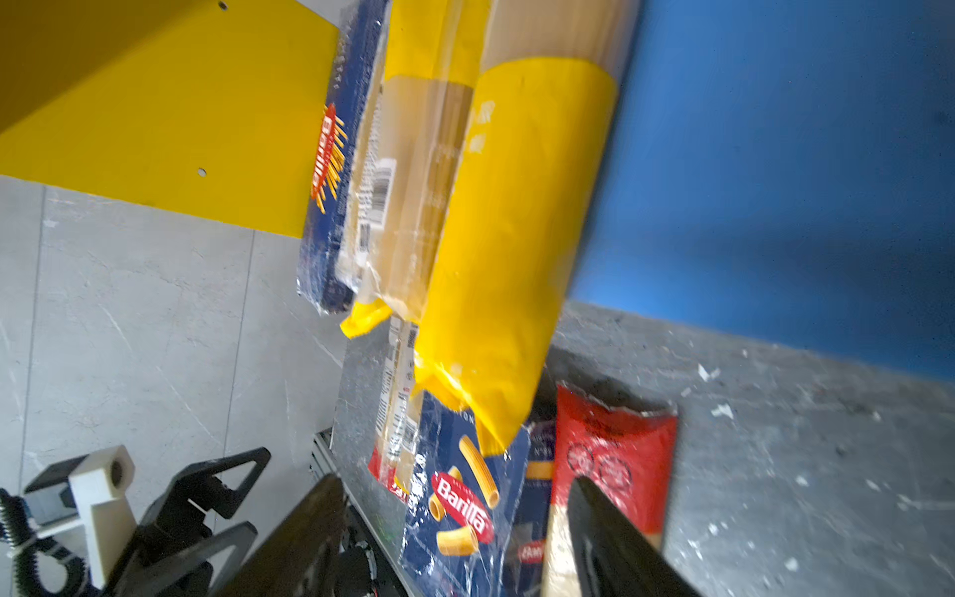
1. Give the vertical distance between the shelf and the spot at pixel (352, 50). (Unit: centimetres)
18 cm
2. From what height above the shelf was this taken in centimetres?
28 cm
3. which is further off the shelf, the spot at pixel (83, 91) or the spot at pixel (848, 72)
the spot at pixel (83, 91)
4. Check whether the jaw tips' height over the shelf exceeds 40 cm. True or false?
false
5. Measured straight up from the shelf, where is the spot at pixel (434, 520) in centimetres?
6 cm
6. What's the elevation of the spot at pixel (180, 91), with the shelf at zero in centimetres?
29 cm
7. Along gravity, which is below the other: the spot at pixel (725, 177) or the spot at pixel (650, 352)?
the spot at pixel (650, 352)
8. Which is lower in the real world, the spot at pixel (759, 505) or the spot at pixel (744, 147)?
the spot at pixel (759, 505)
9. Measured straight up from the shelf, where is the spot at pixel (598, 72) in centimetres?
17 cm
